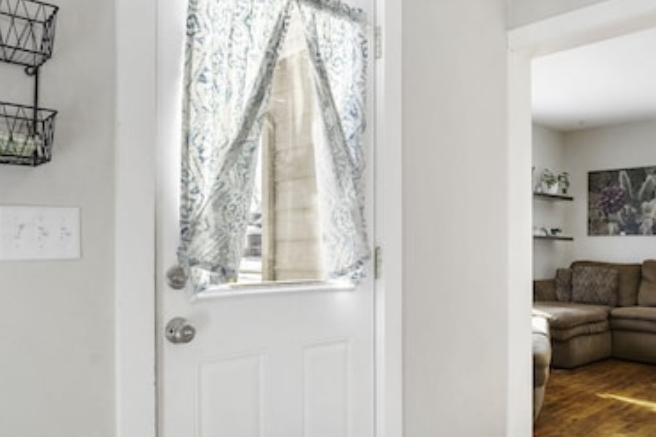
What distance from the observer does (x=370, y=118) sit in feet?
6.97

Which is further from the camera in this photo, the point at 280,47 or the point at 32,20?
the point at 280,47

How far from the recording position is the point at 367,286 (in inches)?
83.4

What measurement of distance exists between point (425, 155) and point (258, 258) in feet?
2.79

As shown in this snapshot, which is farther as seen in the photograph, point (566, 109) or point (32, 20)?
point (566, 109)

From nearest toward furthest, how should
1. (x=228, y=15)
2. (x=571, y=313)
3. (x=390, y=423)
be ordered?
(x=228, y=15)
(x=390, y=423)
(x=571, y=313)

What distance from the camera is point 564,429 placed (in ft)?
11.1

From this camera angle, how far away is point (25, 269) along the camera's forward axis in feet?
4.56

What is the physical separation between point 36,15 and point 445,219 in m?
1.56

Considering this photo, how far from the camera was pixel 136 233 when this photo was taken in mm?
1534

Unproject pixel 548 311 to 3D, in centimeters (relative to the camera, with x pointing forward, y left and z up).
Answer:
(523, -202, -85)

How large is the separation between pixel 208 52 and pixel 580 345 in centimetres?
461

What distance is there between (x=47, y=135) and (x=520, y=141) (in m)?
2.05

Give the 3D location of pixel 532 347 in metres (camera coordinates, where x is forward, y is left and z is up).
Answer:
(3.06, -1.10, -0.69)

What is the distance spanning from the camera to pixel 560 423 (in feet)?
11.5

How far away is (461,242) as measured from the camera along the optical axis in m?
2.46

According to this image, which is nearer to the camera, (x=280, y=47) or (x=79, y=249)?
(x=79, y=249)

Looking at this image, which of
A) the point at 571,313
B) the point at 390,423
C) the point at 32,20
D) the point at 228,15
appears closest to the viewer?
the point at 32,20

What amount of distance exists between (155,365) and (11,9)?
0.90m

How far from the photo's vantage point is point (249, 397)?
1.78m

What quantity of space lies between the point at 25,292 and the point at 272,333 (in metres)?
0.71

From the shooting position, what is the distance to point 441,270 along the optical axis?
2.37m

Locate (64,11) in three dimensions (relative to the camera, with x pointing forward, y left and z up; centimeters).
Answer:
(146, 61, 48)
